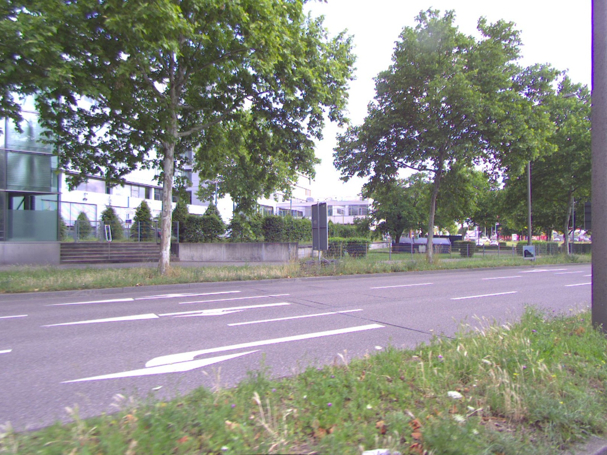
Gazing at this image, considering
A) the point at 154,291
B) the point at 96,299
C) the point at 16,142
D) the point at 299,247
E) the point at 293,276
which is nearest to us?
the point at 96,299

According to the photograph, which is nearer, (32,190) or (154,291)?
(154,291)

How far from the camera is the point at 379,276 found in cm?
1487

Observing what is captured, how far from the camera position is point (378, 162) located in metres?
21.4

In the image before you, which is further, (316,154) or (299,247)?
(299,247)

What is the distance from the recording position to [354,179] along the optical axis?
73.4ft

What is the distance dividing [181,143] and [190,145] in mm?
1105

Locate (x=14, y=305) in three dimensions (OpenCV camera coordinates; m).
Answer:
(-6.57, 1.71, 8.14)

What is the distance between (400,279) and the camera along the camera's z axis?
44.9 feet

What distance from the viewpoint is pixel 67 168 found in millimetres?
19446

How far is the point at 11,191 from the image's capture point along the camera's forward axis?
59.0 ft

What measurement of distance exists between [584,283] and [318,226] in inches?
874

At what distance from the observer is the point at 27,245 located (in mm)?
18247

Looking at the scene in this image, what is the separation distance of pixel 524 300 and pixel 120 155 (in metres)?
14.9

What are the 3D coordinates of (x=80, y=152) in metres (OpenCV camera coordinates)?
(-12.16, -3.93, 19.80)

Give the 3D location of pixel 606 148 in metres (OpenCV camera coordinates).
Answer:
(20.80, -5.20, 26.84)

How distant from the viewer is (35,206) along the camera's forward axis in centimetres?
1844

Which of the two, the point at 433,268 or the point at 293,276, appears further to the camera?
the point at 433,268

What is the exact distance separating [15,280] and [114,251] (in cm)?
1057

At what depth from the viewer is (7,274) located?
12.3 m

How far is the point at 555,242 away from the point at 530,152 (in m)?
32.8

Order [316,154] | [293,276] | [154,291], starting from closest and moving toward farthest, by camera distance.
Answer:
[154,291]
[293,276]
[316,154]

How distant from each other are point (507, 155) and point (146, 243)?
869 inches
